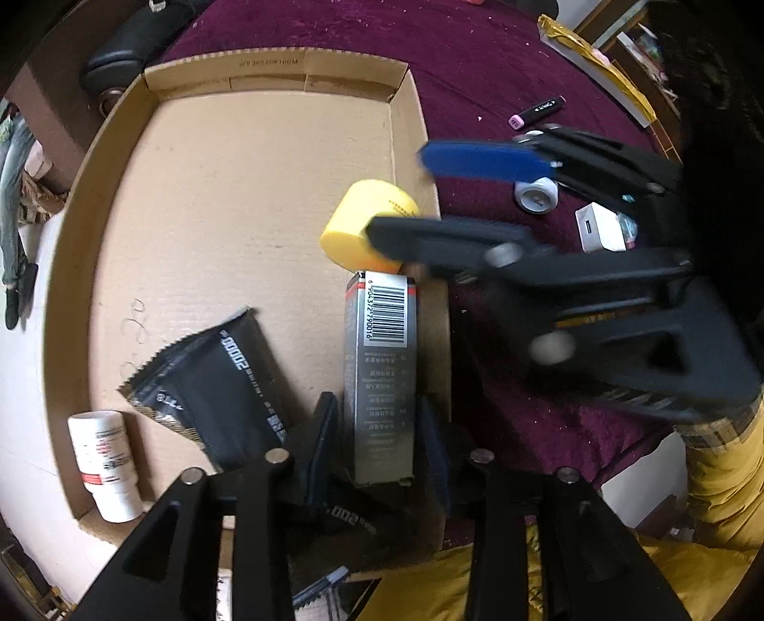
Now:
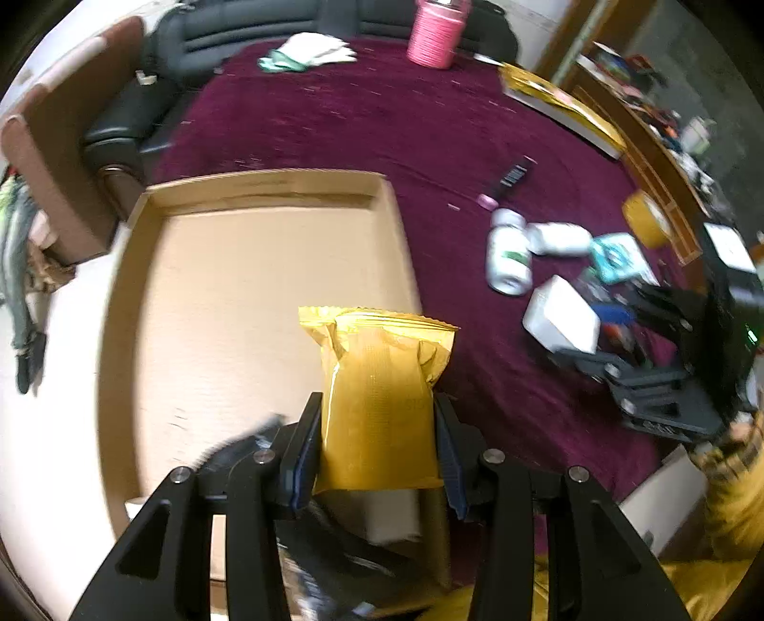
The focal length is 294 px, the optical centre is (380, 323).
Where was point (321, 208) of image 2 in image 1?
[334, 95]
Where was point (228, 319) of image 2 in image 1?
[210, 196]
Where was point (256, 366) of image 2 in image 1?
[235, 248]
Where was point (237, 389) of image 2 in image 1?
[209, 274]
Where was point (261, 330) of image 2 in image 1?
[247, 208]
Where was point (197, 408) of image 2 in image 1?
[160, 299]
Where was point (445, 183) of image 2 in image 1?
[473, 96]
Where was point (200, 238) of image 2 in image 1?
[193, 118]
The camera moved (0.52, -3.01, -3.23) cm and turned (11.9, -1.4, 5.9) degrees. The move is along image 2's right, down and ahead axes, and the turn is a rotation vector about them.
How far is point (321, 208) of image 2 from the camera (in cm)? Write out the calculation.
Same point in image 1: (334, 95)
Lens distortion: too large to triangulate
Depth by eye: about 23.3 cm
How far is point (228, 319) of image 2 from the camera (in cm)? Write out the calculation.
Same point in image 1: (210, 196)
Lens distortion: too large to triangulate
Depth by eye: about 18.3 cm
